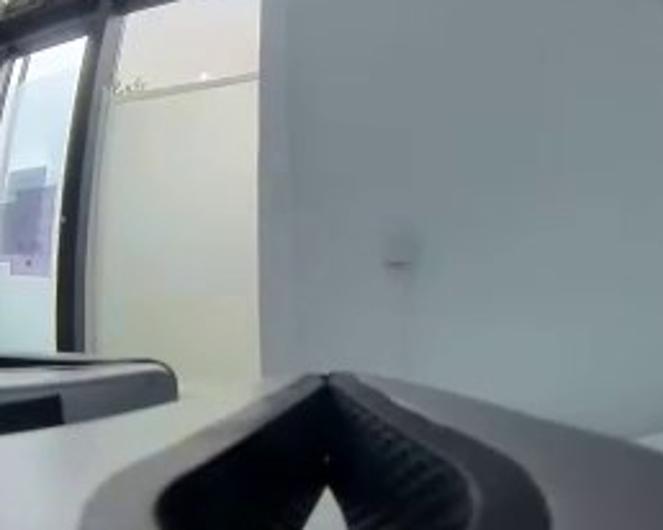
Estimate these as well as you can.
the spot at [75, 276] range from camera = 55 in
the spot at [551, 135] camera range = 36 in
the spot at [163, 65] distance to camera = 56 in
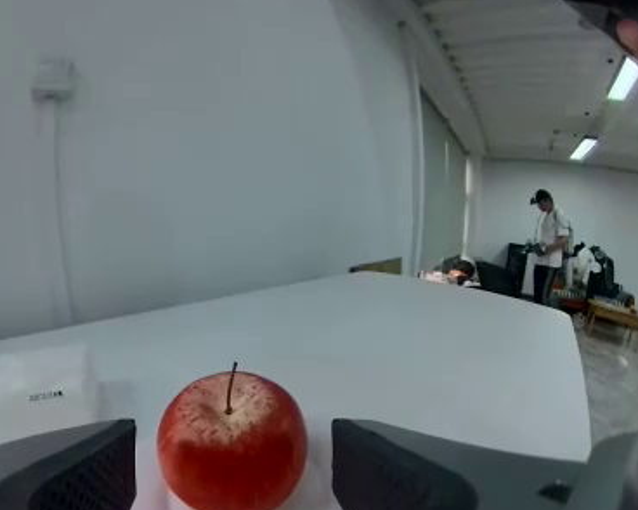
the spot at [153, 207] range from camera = 20 in
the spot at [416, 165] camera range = 74 in
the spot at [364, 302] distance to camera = 22 in
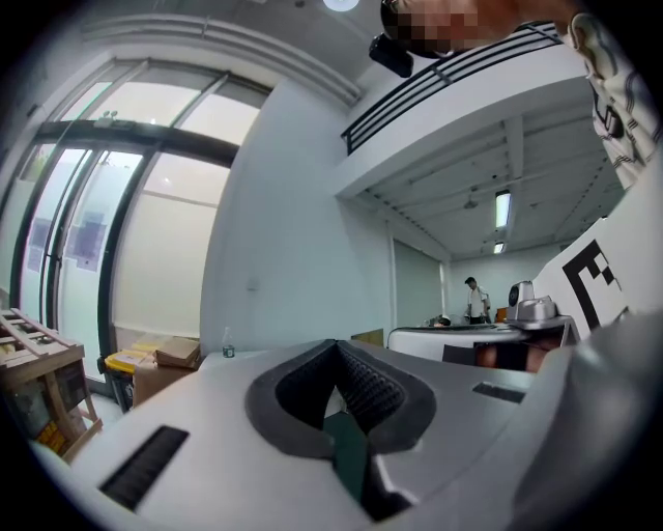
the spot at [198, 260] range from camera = 43 in
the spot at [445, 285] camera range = 196 in
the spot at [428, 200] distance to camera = 87 in
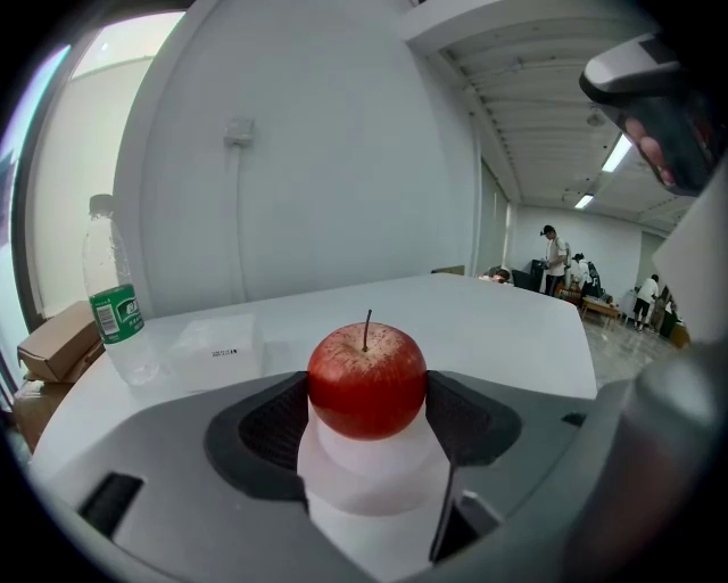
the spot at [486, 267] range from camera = 110 in
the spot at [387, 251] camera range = 32 in
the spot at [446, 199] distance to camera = 42 in
